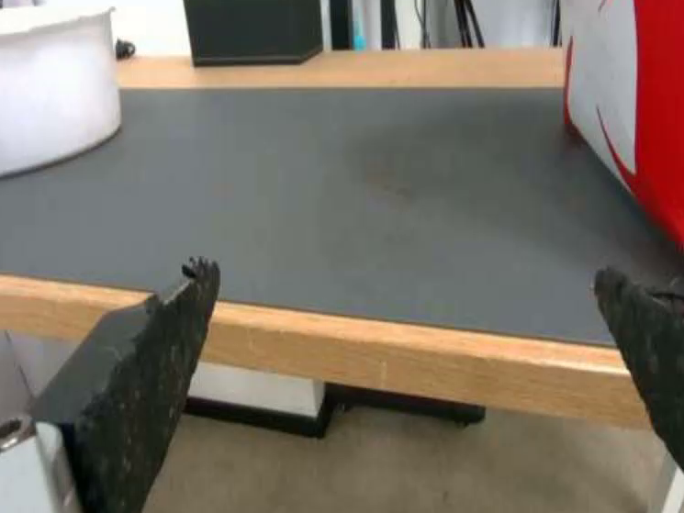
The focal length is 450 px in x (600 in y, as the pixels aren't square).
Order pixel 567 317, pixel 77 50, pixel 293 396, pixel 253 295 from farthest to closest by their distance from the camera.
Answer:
pixel 293 396 → pixel 77 50 → pixel 253 295 → pixel 567 317

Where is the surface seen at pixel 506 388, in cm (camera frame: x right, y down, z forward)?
(8.5, 5.2, 22.6)

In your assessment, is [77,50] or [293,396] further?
[293,396]

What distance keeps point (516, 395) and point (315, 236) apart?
5.93 inches

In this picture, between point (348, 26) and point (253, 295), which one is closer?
point (253, 295)

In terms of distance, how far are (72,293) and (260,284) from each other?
4.82 inches

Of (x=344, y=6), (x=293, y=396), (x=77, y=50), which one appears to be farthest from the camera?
(x=293, y=396)

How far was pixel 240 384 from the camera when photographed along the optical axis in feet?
4.163

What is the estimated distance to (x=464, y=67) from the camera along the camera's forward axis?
0.656 m

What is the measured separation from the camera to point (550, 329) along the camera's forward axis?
220mm

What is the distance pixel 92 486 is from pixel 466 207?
282 mm

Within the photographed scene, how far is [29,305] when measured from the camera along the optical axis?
0.302 m

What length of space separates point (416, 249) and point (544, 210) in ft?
0.323

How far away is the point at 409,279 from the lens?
26.2 centimetres

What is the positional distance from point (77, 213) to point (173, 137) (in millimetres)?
151

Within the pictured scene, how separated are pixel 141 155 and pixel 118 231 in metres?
0.140

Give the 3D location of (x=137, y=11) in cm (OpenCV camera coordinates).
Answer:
(-41.4, -37.2, 94.6)

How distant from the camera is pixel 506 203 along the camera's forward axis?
0.321 metres

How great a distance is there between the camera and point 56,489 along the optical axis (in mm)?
68

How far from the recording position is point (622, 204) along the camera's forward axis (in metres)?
0.302

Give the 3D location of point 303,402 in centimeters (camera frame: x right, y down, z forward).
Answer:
(-10.3, 29.7, 121.1)

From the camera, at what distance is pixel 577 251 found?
266 millimetres

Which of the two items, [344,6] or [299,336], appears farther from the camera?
[344,6]
